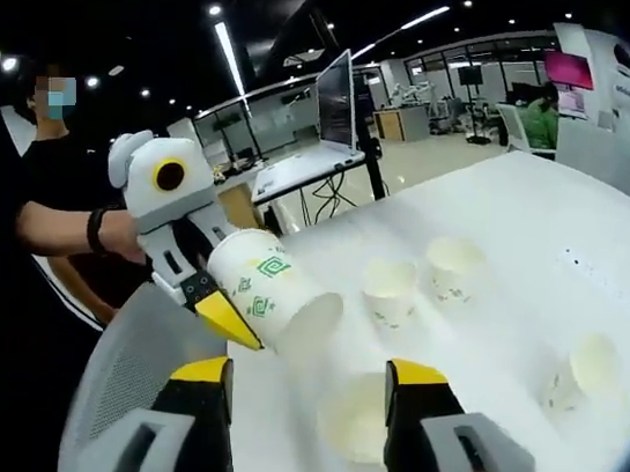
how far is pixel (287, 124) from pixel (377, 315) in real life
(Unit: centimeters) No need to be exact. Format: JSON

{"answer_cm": 561}

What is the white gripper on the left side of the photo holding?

A white paper cup with green markings

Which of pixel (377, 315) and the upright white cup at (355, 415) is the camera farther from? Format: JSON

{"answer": "pixel (377, 315)"}

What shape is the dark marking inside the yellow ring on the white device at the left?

Round

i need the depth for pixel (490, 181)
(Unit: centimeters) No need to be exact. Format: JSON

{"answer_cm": 57}

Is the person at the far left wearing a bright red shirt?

No, it's black

